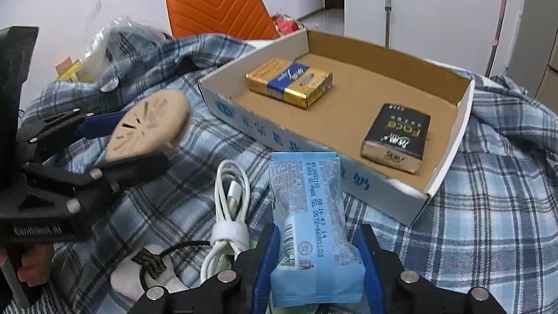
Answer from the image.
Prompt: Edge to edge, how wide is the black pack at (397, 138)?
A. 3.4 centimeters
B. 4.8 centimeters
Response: B.

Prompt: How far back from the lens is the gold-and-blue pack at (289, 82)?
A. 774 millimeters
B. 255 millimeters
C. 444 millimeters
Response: B.

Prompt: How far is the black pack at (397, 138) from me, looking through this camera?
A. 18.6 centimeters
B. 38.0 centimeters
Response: A.

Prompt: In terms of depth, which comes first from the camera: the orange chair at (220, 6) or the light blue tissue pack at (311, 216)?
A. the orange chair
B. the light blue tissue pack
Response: B.

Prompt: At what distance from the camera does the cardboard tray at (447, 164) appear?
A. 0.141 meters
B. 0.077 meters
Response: A.

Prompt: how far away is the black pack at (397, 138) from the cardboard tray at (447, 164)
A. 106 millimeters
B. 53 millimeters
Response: B.

